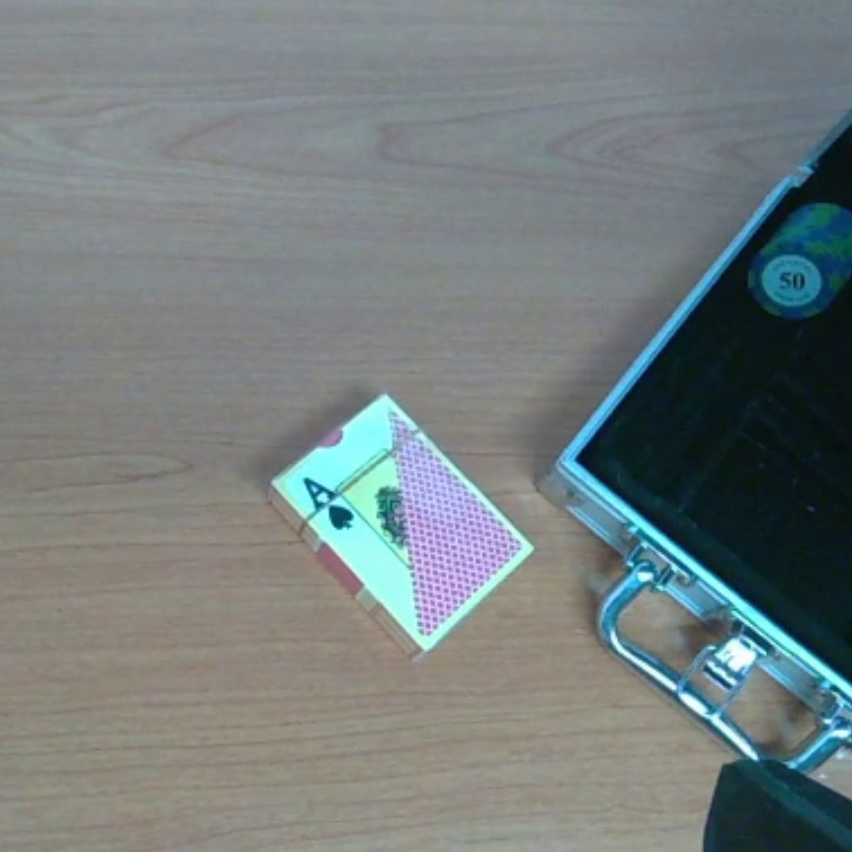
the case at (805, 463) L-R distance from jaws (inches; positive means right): 9
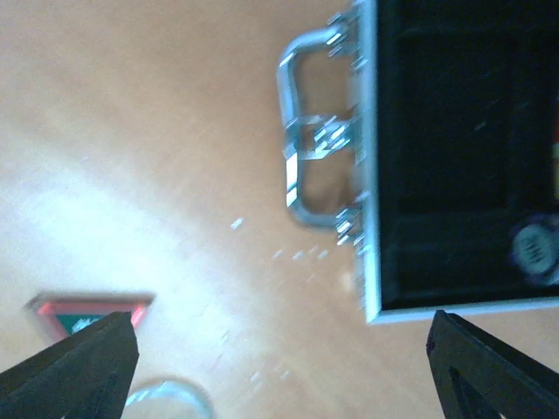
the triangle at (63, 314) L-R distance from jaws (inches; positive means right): -5
